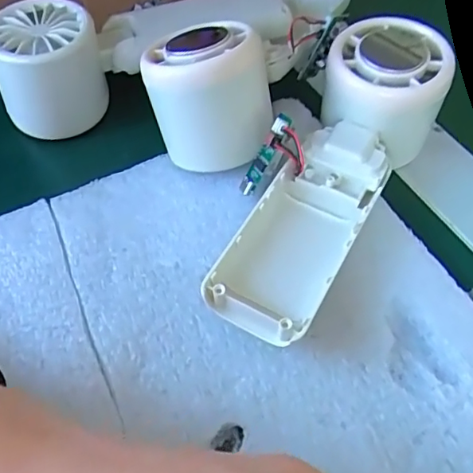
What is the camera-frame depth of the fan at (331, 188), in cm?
24.1
